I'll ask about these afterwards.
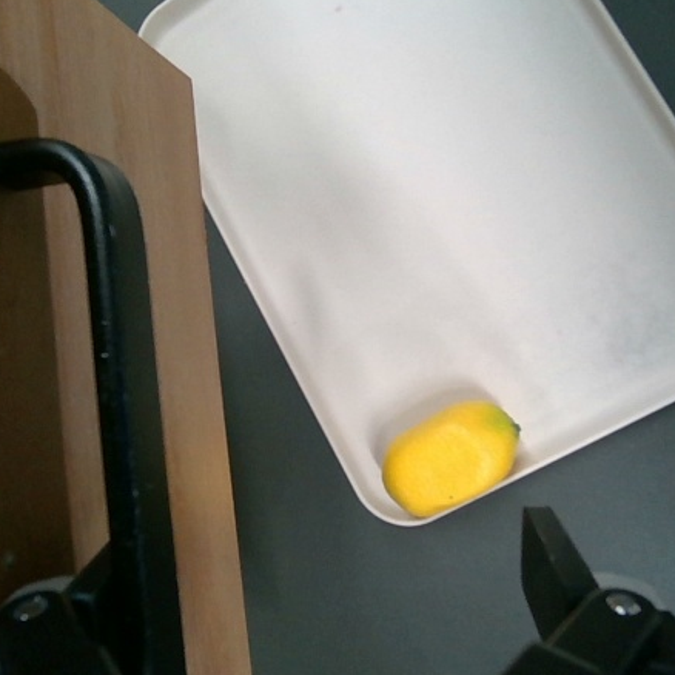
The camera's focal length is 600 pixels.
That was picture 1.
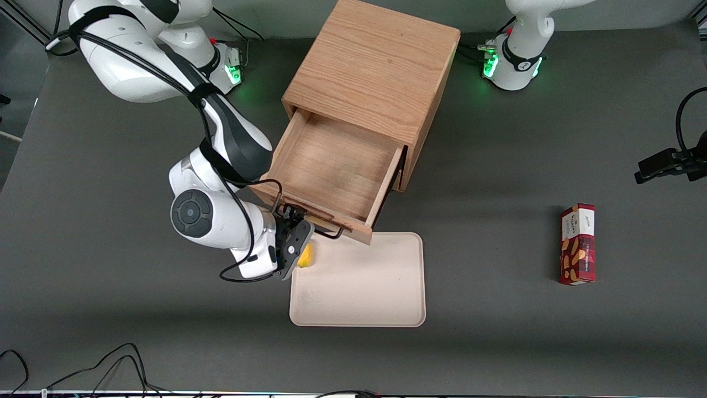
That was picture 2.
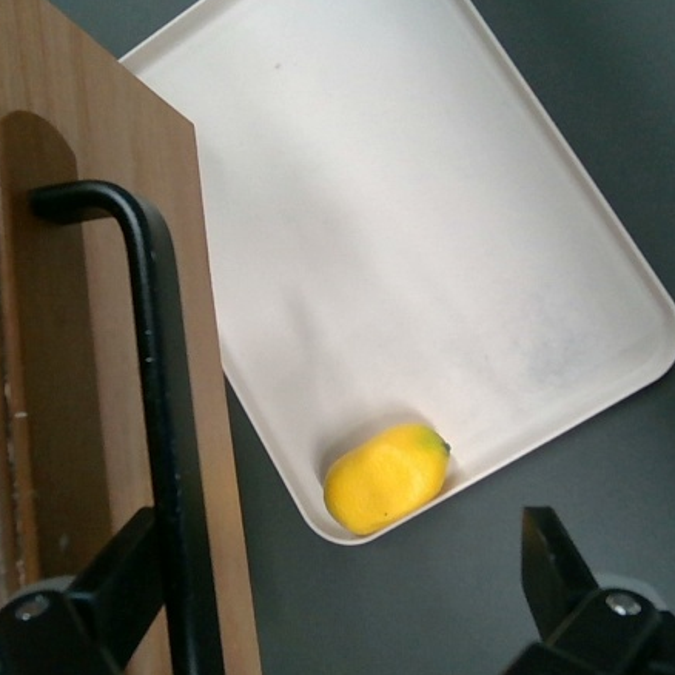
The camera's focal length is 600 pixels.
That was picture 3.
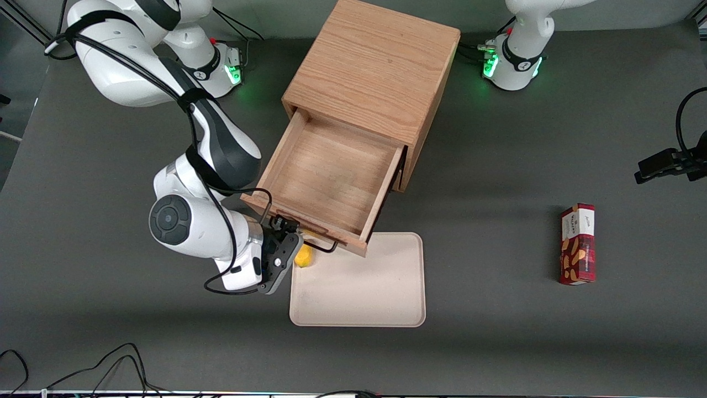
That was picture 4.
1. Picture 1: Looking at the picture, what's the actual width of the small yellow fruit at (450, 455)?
To grasp the small yellow fruit at (450, 455), the gripper must open about 4.9 cm.
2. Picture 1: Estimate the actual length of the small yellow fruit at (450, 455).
Measured end to end, the small yellow fruit at (450, 455) is approximately 8.1 cm.
